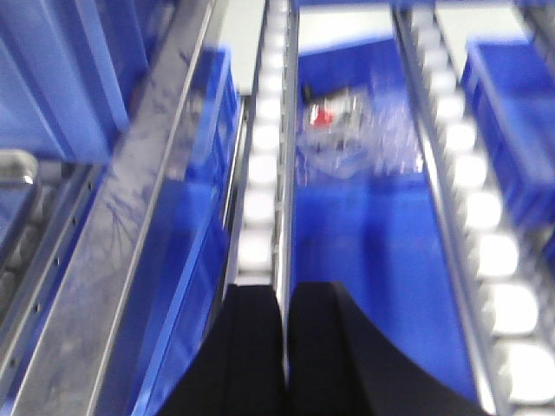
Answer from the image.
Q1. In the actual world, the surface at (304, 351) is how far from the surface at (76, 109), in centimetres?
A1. Approximately 28.1 centimetres

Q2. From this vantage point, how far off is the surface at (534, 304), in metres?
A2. Approximately 0.240 metres

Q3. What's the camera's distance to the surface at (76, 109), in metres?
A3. Approximately 0.308 metres

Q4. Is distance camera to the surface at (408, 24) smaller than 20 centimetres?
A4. No

